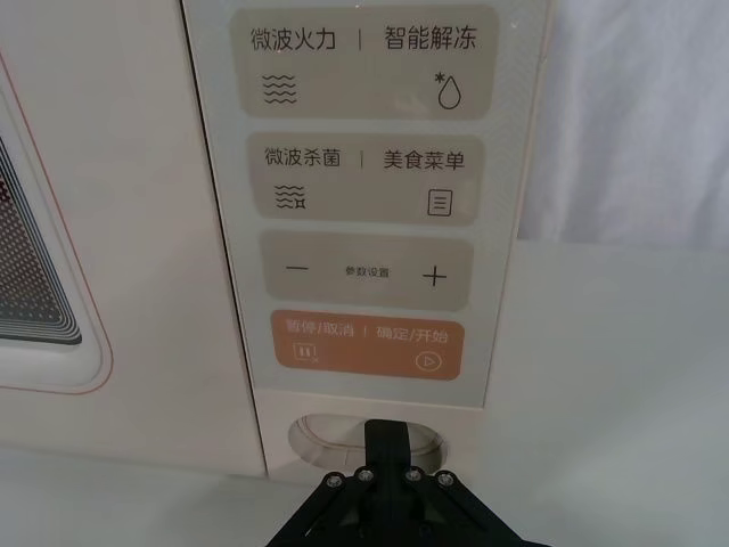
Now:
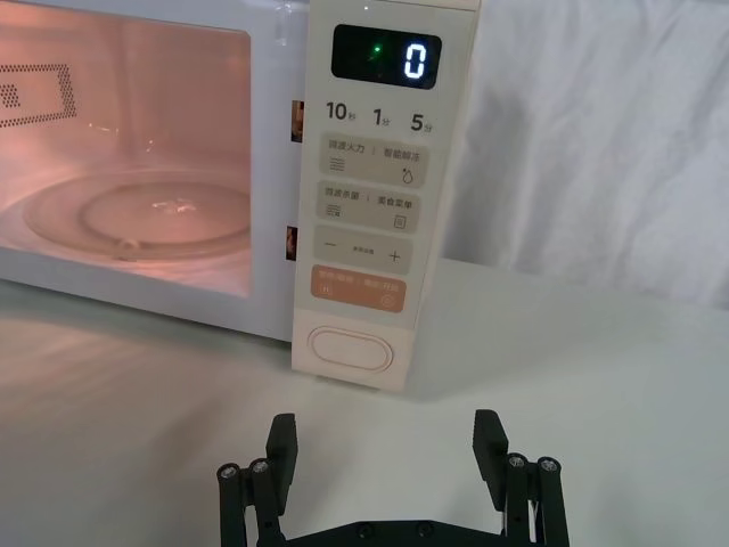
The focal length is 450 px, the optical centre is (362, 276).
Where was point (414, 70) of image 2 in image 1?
out of view
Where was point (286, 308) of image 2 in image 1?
[240, 388]
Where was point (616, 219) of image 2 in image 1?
[698, 152]
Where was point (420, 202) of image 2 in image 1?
[484, 151]
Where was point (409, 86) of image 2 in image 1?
out of view
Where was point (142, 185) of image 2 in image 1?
hidden
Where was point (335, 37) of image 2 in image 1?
out of view
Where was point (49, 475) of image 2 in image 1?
out of view
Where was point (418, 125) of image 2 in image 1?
out of view
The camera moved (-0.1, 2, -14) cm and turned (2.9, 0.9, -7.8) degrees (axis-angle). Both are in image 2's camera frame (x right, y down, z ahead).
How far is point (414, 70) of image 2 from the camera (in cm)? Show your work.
Match in image 1: out of view, so can't triangulate
Depth ≈ 21.9 cm
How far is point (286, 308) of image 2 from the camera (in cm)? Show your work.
Match in image 1: (240, 388)
Lens distortion: small
Without the rotation = (240, 388) rotated by (-2.9, -0.9, 7.8) degrees = (215, 395)
Shift in y = 395 - 308 = 87 px
Pixels from centre = 395 - 276 = 119 px
Depth = (focal length * move down - pixels from centre * move ahead) / shift = (450 * 2 - 119 * (-14)) / 87 = (900 - (-1666)) / 87 = 2566 / 87 = 29.5 cm
